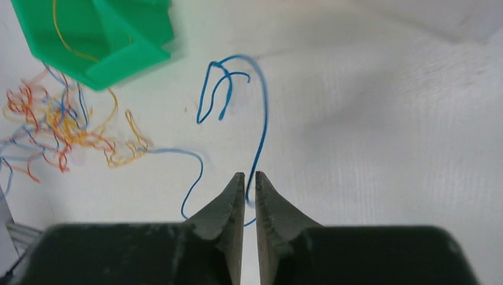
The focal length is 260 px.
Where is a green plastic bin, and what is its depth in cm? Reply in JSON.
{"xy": [115, 35], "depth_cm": 29.7}
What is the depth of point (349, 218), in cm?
22.9
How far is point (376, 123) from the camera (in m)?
0.198
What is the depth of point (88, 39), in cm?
28.6
